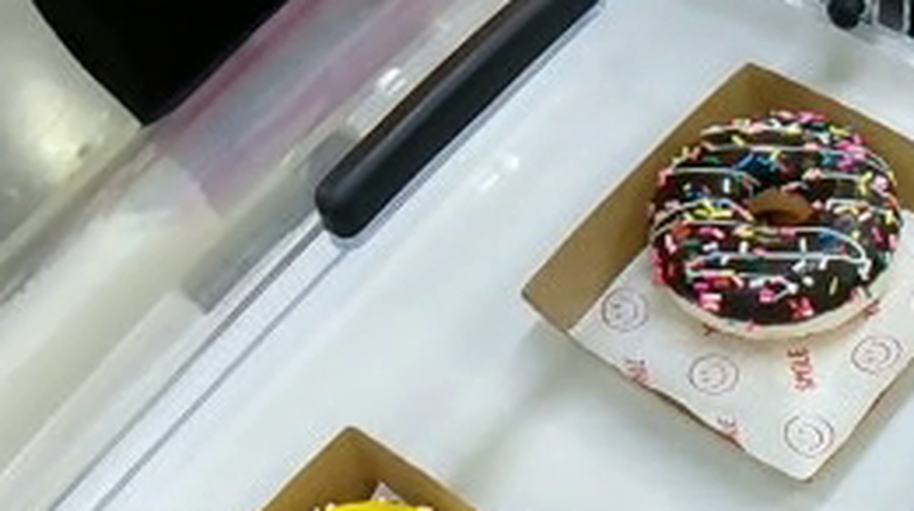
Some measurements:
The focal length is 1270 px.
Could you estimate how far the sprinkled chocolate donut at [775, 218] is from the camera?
That's 45.5 cm.
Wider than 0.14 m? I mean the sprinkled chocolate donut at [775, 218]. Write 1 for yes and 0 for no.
0
